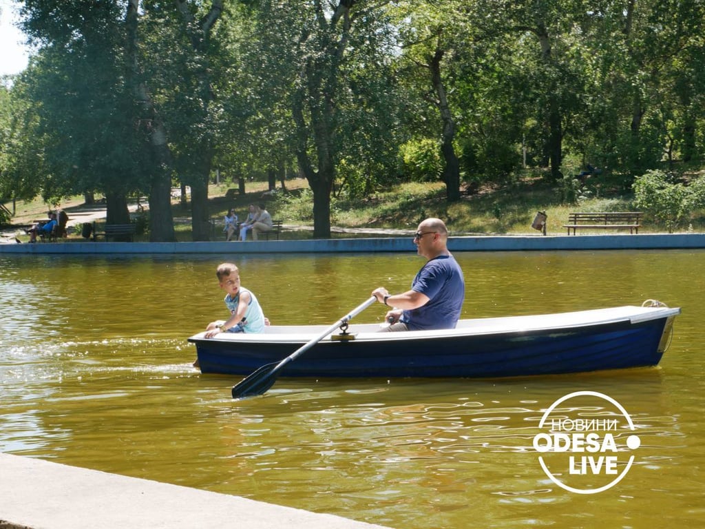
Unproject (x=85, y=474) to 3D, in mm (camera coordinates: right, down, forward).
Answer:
(-1432, 1125, 4984)

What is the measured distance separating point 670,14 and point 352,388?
34580 mm

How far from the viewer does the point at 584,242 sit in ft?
91.2

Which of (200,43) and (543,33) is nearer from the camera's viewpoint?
(200,43)

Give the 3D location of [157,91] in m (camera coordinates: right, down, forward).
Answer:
(-6.86, -6.08, 32.62)

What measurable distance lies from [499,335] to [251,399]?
2.47 m

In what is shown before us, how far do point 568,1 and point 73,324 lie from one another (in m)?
32.9

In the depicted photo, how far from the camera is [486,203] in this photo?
133 feet

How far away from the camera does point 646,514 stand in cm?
532

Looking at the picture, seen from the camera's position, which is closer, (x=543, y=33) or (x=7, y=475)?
(x=7, y=475)

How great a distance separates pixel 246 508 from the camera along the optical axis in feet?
14.1

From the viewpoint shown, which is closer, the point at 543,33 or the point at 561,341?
the point at 561,341

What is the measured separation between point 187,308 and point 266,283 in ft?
14.5

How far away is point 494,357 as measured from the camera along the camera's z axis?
9164 millimetres

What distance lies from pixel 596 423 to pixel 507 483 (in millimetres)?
1833

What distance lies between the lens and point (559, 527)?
513 centimetres

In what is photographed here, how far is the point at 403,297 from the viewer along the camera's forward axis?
902cm

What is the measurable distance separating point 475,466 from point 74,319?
33.5ft

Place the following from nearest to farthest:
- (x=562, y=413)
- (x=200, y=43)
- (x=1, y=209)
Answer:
(x=562, y=413) < (x=200, y=43) < (x=1, y=209)

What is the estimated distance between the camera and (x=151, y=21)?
3300 centimetres

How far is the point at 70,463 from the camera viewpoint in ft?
21.9

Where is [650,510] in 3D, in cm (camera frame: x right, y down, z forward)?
(173, 142, 539)

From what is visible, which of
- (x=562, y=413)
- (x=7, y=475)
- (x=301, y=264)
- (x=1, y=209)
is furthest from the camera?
(x=1, y=209)
